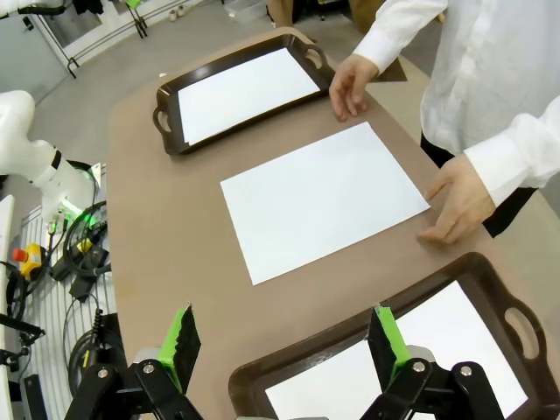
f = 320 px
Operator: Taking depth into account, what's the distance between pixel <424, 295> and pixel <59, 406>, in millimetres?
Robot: That's roughly 668 mm.
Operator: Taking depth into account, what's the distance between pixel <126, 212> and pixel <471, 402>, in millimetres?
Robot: That's roughly 583 mm.
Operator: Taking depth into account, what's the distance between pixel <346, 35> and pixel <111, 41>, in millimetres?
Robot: That's roughly 2724 mm.
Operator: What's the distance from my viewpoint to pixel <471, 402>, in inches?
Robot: The camera is 2.7 in from pixel <471, 402>.
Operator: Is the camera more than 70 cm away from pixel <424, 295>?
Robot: no
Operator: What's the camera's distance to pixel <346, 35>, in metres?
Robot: Roughly 1.853 m.
